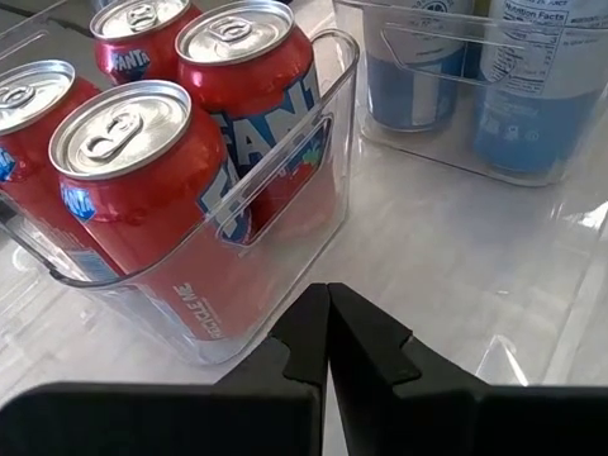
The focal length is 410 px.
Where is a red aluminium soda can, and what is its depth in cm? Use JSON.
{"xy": [137, 152], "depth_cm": 13.6}
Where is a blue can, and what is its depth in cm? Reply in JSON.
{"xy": [411, 58], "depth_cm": 23.6}
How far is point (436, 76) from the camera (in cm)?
24.0
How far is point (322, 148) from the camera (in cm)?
20.0
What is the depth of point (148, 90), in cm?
15.8
